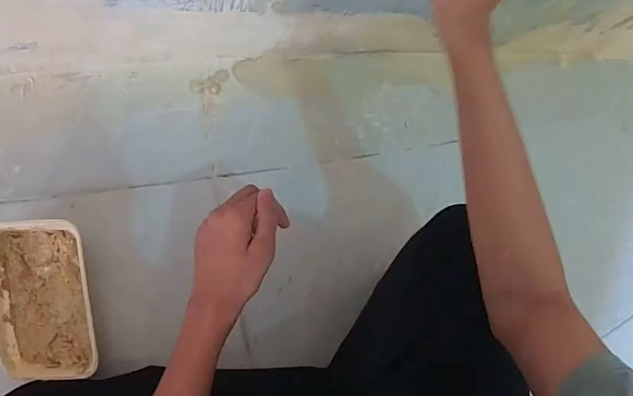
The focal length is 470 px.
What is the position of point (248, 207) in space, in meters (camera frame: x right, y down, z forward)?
(-0.062, 0.009, 0.423)

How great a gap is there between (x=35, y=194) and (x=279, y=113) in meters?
0.328

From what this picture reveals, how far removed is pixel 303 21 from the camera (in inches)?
20.58

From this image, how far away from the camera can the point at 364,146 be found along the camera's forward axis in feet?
2.025

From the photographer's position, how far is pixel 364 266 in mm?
592

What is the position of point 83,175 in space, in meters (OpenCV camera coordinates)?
(-0.275, -0.019, 0.504)

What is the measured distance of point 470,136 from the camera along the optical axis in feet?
1.148

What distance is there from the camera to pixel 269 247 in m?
0.424

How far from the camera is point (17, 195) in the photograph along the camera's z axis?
0.475m

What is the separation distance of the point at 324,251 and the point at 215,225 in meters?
0.189

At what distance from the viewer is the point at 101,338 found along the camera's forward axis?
52.4 cm

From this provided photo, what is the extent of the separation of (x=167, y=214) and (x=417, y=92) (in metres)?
0.391

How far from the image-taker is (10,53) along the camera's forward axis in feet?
1.447

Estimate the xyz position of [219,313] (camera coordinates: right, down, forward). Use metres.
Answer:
(-0.086, 0.106, 0.408)

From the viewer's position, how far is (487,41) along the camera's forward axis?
0.318m
